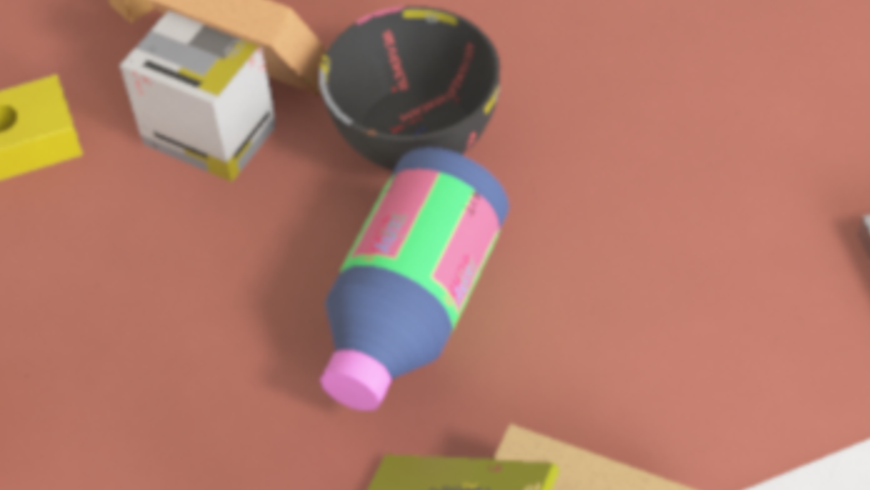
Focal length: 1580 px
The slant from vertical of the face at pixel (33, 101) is 90 deg.
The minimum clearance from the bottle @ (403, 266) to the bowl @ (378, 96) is 6 mm.
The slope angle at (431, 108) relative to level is 0 deg.
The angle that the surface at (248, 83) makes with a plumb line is 1 deg.
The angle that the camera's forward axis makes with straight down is 36 deg.
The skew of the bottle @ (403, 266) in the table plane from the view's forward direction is 26 deg.
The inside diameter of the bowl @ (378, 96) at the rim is 92 mm.
